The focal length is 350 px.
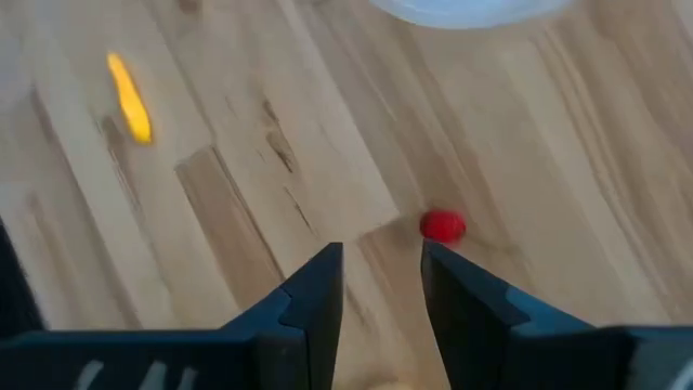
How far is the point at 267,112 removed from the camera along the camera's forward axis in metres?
0.23

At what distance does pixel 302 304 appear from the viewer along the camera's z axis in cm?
6.6

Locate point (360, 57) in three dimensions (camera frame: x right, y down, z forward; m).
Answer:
(0.006, -0.084, 0.211)

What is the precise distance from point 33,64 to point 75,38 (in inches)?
1.96

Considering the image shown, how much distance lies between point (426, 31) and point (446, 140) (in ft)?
0.21

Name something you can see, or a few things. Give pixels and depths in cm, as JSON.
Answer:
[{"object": "loose red berry", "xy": [442, 225], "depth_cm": 19.8}]

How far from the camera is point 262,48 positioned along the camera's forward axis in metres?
0.23

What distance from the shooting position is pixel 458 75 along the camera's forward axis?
198mm

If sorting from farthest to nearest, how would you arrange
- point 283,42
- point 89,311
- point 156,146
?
point 89,311, point 156,146, point 283,42

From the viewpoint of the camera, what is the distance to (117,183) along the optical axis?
0.27 metres

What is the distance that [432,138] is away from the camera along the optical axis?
0.20 meters

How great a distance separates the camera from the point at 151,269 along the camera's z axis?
265 millimetres

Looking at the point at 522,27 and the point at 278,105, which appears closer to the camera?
the point at 522,27

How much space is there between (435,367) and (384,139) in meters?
0.14

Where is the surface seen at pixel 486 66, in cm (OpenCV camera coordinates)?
(7.5, -7.2, 19.3)

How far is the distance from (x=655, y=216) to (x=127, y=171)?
0.34 meters

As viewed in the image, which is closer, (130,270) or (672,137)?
(672,137)

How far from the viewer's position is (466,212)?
20.0 centimetres
